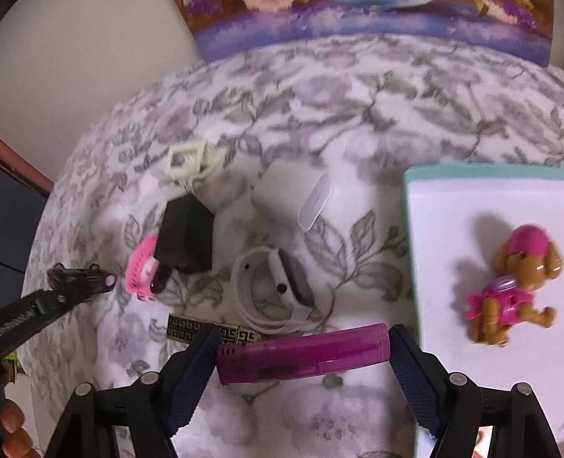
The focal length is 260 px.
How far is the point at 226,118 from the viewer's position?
255 millimetres

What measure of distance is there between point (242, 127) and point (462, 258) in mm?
229

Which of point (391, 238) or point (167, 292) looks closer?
point (391, 238)

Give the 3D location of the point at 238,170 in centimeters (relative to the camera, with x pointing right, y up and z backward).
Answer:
(-4.0, 5.4, -22.5)

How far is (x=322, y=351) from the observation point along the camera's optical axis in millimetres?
97

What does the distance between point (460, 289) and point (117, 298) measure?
30.1cm

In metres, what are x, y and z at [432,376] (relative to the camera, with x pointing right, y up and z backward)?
(0.051, -0.049, -0.065)

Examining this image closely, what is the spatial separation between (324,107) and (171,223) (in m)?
0.17

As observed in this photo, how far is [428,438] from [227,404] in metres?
0.14

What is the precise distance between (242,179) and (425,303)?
0.17 meters

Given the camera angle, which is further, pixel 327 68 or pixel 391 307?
pixel 327 68

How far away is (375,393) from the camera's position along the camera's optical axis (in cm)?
12.0

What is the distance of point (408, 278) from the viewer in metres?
0.14

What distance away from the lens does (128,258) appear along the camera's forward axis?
0.23 m

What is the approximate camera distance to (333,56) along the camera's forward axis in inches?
10.40

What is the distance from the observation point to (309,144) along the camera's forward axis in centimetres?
20.9

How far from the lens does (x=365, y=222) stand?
0.548 feet

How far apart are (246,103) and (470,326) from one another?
296mm

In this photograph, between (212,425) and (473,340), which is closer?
(473,340)

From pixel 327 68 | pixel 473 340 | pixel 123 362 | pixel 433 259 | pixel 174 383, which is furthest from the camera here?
pixel 327 68

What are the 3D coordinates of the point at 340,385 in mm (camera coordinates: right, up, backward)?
(35, -94, -129)

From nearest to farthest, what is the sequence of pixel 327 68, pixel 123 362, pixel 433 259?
pixel 433 259 < pixel 123 362 < pixel 327 68

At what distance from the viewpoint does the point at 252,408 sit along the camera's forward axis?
0.14 metres
